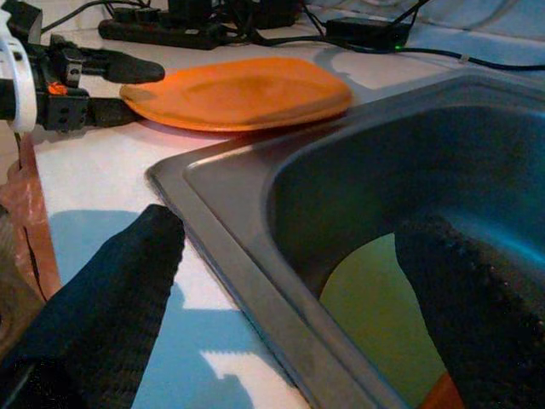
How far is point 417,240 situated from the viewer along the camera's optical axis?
0.297ft

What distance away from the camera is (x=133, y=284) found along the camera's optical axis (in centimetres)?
7.0

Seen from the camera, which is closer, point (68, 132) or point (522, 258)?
point (68, 132)

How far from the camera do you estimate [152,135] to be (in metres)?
0.316

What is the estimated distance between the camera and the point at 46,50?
0.871 feet

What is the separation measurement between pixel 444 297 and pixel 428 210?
1.254 ft

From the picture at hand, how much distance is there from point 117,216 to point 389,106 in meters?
0.293

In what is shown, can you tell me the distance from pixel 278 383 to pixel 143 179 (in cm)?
18.3

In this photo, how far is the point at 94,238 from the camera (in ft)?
0.687

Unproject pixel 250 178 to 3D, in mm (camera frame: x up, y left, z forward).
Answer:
(15, 19, 262)

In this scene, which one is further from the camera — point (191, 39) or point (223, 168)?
point (191, 39)

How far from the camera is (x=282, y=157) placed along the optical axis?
28.9 cm

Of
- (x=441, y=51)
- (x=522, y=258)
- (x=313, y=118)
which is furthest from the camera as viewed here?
(x=441, y=51)

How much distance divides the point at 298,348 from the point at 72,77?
10.20 inches

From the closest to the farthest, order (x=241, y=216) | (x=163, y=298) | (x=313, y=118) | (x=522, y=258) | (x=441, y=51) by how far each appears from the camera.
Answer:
(x=163, y=298) → (x=241, y=216) → (x=313, y=118) → (x=522, y=258) → (x=441, y=51)

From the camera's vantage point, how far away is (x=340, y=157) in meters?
0.327

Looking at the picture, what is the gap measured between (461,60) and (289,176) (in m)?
0.365

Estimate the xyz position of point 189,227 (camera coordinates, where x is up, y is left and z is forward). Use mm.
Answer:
(-19, 54, 215)

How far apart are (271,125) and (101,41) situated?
1.675 feet

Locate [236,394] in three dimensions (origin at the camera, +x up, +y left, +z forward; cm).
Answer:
(-7.7, 1.5, 13.3)

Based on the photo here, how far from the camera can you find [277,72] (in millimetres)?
409

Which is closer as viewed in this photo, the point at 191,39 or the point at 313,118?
the point at 313,118

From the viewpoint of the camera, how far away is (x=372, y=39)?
555 millimetres
